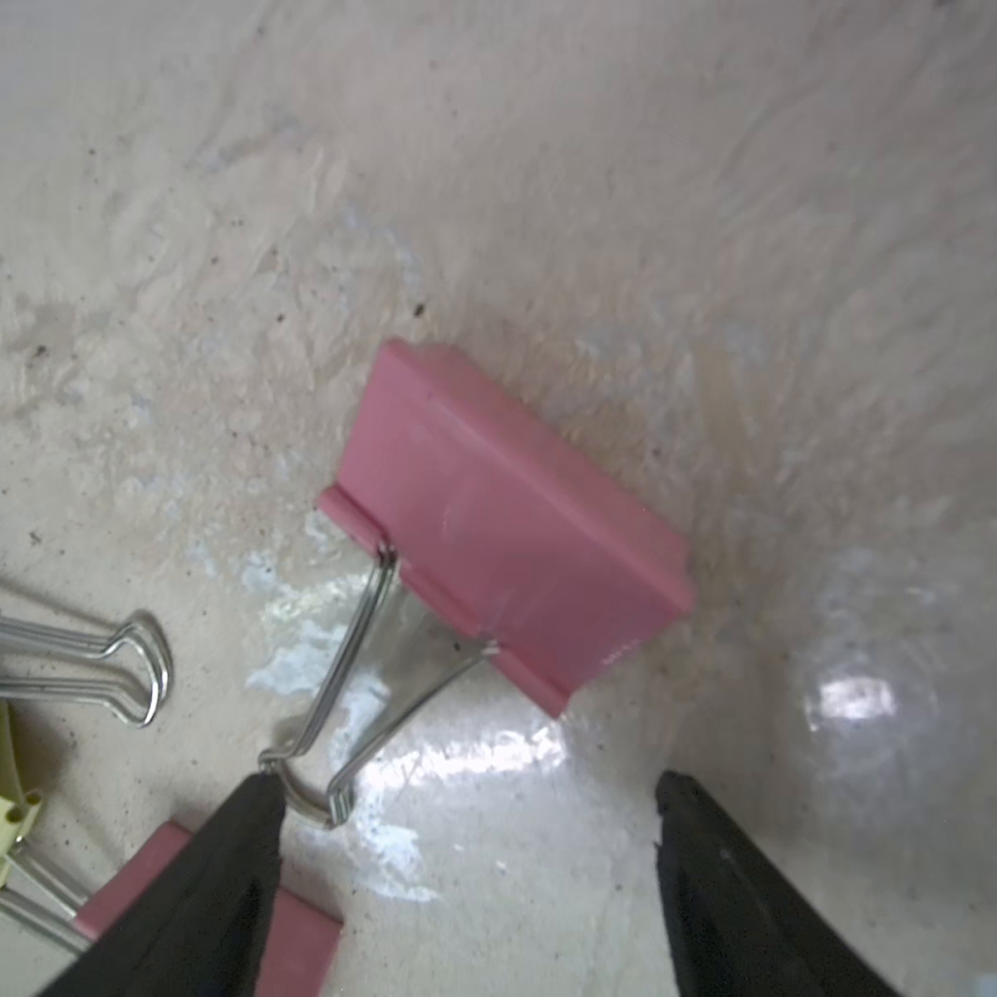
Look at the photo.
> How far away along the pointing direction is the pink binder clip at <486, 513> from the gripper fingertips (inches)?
0.3
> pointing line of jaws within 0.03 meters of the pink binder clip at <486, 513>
no
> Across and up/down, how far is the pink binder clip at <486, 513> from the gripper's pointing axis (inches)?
right 0.1 and up 2.0
